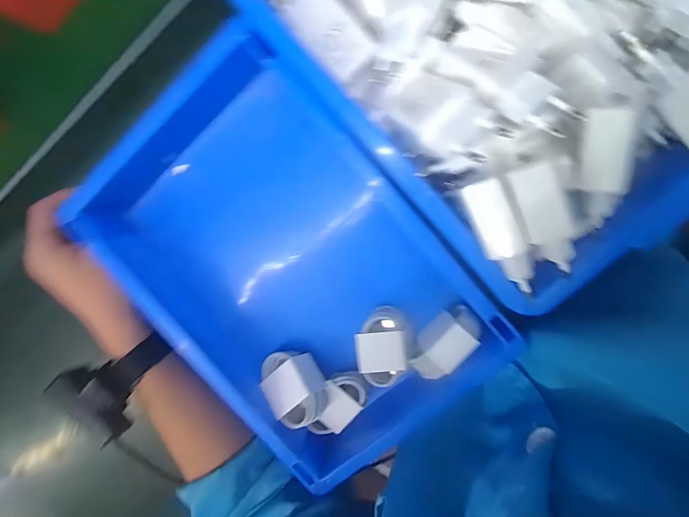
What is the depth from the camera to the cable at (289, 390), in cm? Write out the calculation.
Edge pixels: (293, 353), (293, 429)
Physical size across the line of sight ~ 6.6 cm
Size in the image = 429 - 353 = 76 px
Focal length ~ 360 px
Distance from the camera = focal length * physical size / size in the image = 360 * 6.6 / 76 = 31.3 cm
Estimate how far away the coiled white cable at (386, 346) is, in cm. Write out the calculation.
Edge pixels: (383, 306), (383, 388)
Physical size across the line of sight ~ 7.1 cm
Size in the image = 388 - 306 = 82 px
Distance from the camera = focal length * physical size / size in the image = 360 * 7.1 / 82 = 31.2 cm
